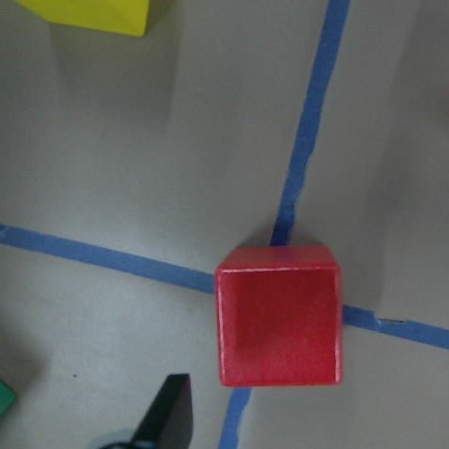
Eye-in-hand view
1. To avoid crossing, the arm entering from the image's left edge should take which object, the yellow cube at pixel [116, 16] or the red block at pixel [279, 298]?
the yellow cube
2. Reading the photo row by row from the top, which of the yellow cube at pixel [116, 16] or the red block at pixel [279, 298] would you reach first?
the yellow cube
